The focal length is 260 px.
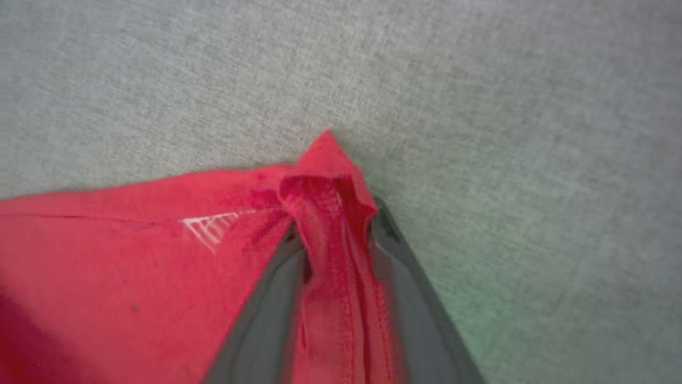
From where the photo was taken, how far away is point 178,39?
82 mm

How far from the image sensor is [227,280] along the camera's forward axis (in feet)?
0.316

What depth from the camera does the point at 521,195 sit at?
82 millimetres

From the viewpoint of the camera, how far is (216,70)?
8.3 centimetres

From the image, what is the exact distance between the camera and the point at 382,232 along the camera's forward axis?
77 millimetres

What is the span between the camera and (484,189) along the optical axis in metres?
0.082

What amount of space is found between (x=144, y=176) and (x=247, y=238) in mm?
44

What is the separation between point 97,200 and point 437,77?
12.8cm

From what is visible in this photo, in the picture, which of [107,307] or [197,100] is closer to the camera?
[197,100]

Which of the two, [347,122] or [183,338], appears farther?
[183,338]

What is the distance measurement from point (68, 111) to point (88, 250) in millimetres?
55

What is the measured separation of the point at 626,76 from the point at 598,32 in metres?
0.016

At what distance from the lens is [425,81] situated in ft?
0.258

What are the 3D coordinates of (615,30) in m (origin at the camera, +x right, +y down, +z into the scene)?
(0.083, -0.048, 0.072)

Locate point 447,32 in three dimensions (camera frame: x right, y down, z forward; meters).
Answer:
(0.032, -0.047, 0.076)

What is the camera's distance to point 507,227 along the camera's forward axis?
0.084m

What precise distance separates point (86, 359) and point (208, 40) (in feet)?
0.488

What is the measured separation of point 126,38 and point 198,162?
4.8 cm

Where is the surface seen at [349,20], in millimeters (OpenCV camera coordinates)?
(3, -51, 78)

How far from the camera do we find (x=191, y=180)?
0.090 meters

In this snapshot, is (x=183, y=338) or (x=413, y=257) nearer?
(x=413, y=257)
